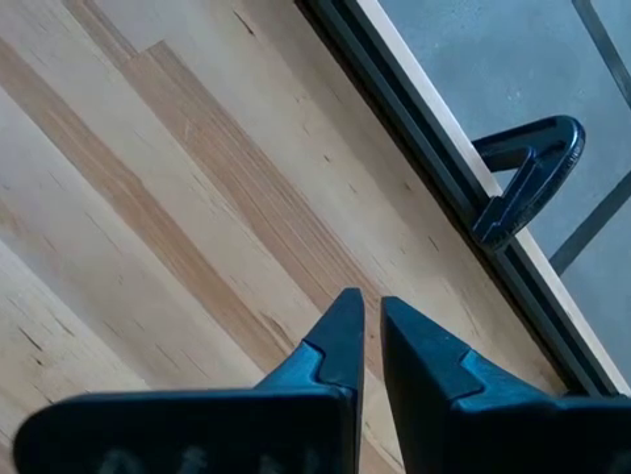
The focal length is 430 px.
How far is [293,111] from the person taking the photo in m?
0.234

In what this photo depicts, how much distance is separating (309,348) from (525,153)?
0.794 feet

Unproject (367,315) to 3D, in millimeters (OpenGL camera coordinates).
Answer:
(11, -16, -89)

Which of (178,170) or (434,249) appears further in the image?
(434,249)

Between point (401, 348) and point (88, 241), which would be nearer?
point (401, 348)

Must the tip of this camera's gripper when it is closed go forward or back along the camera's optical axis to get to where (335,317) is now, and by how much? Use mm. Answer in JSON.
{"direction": "back", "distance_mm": 21}

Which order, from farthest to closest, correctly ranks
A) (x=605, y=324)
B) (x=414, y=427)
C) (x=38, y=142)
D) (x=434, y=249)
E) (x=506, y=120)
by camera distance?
(x=605, y=324), (x=506, y=120), (x=434, y=249), (x=38, y=142), (x=414, y=427)

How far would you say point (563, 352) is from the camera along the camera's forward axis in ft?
0.891

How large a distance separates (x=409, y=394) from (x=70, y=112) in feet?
0.660

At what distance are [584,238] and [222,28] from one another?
1.520 m

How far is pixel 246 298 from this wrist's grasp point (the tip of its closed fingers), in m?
0.131

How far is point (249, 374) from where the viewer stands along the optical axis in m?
0.227

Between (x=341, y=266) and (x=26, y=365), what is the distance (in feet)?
0.514

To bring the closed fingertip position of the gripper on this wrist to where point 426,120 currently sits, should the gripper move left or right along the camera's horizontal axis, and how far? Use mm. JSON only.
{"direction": "right", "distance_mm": 46}

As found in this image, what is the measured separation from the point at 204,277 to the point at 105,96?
0.321 ft

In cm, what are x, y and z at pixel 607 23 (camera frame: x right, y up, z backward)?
(101.6, 74.3, -141.8)

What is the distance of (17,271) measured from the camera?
0.198m

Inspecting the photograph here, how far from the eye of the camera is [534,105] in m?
1.325

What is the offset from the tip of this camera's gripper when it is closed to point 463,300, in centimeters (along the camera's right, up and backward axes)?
(7.6, -2.1, -15.6)

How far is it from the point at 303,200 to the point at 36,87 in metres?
0.134

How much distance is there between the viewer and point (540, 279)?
10.32 inches

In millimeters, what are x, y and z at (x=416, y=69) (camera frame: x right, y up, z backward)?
(58, 96, -243)

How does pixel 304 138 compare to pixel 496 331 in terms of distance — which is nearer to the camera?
pixel 304 138

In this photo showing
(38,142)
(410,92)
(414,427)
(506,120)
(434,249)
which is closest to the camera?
(414,427)

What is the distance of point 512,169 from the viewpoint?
28.0 centimetres

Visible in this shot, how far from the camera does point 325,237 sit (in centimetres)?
23.9

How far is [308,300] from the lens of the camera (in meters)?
0.236
